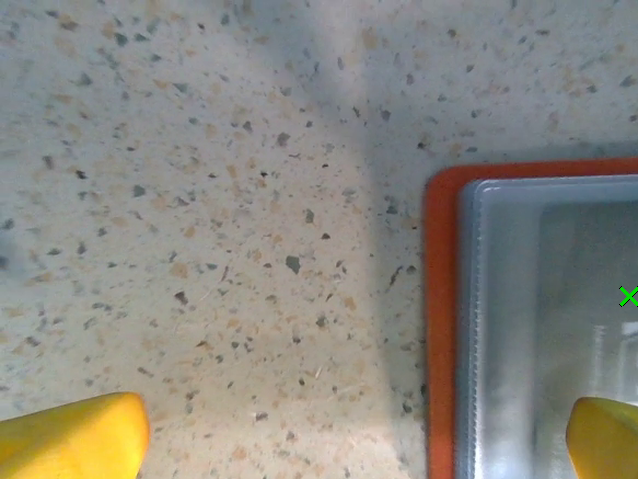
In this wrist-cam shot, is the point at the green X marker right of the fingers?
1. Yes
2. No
1

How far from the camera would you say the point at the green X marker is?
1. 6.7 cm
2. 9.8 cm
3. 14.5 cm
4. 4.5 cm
2

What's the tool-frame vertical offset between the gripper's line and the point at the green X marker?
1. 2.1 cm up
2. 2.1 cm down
1

